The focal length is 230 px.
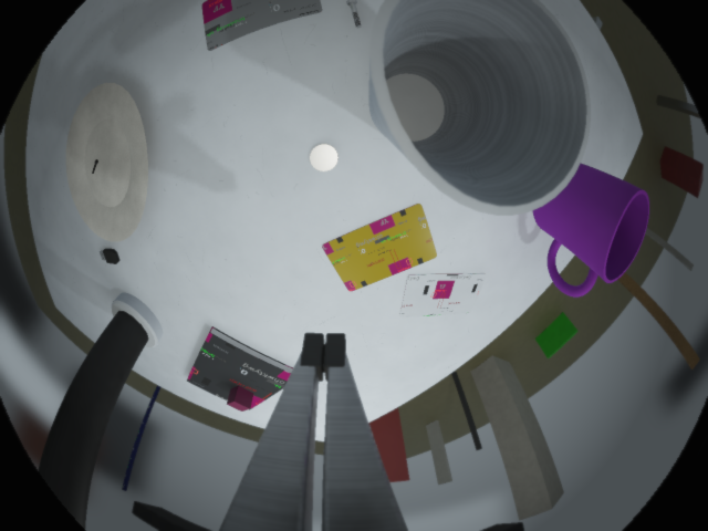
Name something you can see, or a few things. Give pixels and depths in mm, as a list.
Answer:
- block (240, 398): 279 mm
- USB stick (110, 256): 168 mm
- book (237, 368): 266 mm
- mug (595, 226): 100 mm
- coin (323, 157): 148 mm
- bolt (354, 12): 89 mm

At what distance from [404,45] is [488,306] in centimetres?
25.9

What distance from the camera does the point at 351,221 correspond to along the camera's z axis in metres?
0.178

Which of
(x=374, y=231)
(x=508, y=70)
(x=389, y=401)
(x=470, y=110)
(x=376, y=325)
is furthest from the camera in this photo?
(x=389, y=401)

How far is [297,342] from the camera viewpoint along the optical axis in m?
0.251

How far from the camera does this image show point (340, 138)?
0.144 meters

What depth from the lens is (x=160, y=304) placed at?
0.711 ft

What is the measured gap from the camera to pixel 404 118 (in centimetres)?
13.3

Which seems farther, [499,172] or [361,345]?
[361,345]

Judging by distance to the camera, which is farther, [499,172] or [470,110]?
[470,110]

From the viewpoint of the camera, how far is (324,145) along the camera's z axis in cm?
14.4

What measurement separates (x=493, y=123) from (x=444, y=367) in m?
0.312

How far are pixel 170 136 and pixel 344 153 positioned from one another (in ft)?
0.468

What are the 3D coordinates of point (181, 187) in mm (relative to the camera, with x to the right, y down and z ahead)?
(-142, -64, 150)

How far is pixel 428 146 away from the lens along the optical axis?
12.5cm

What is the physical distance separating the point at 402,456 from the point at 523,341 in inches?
60.39

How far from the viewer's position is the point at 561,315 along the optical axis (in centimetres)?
157.9

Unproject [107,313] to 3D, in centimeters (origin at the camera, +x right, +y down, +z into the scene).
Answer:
(-40.6, 7.9, 22.7)
